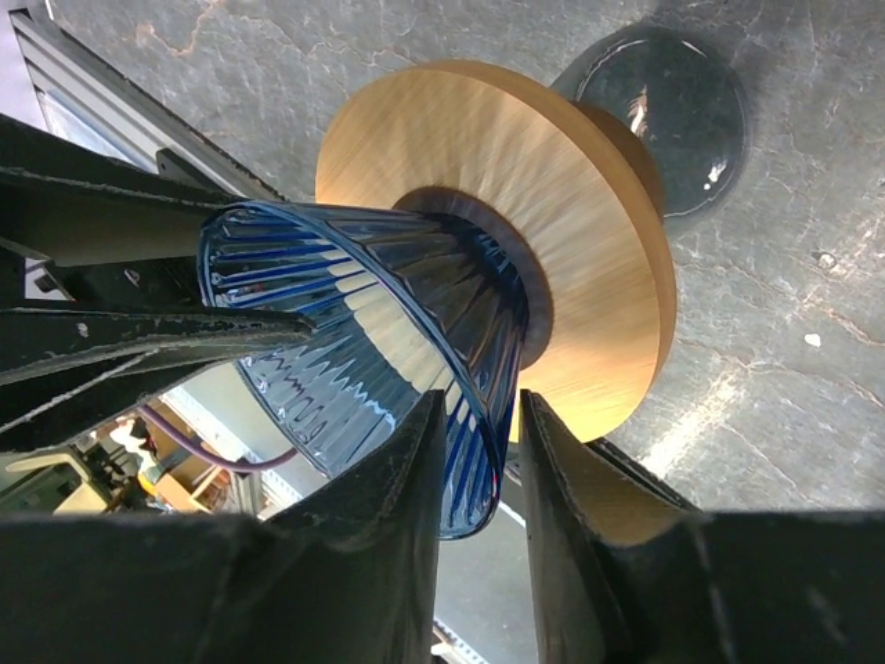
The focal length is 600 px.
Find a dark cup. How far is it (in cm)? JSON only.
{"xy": [674, 118], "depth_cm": 25.5}
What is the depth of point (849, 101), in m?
0.215
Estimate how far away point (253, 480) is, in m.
0.887
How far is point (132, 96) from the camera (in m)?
0.508
